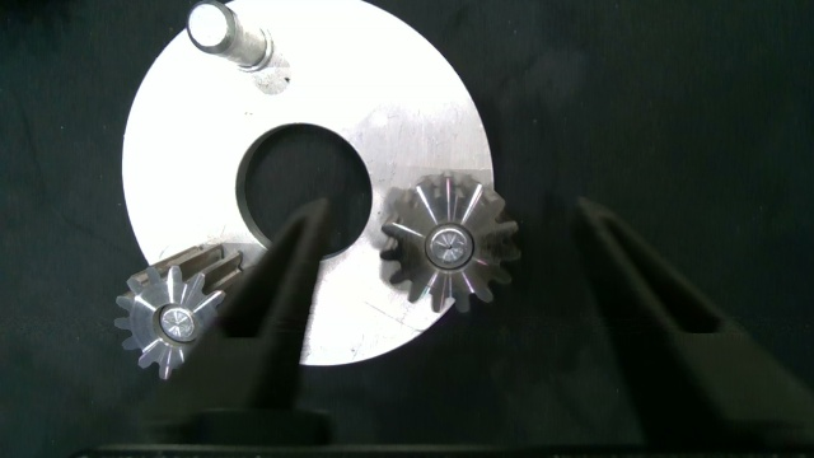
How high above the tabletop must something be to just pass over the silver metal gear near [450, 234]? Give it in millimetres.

35

